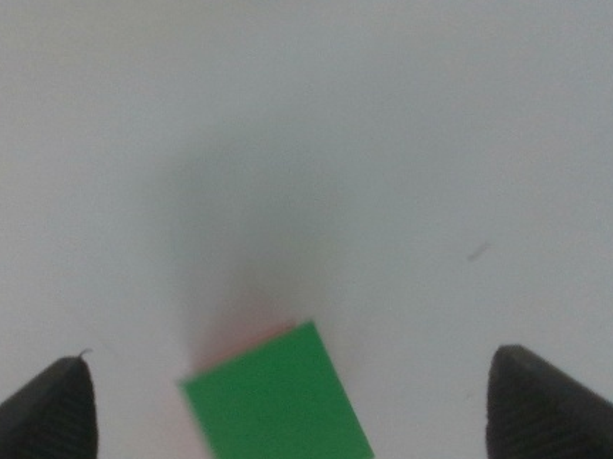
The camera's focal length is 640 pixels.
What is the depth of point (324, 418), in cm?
20.4
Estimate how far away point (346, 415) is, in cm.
20.5
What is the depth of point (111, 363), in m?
0.30
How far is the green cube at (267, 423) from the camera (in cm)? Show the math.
Actual span: about 4.5 cm
Opposite edges: (212, 449), (343, 390)
Span in the image = sqrt((343 - 212)^2 + (449 - 390)^2) = 144 px
Depth = focal length * actual span / span in the image = 640 * 4.5 / 144 = 20.0 cm
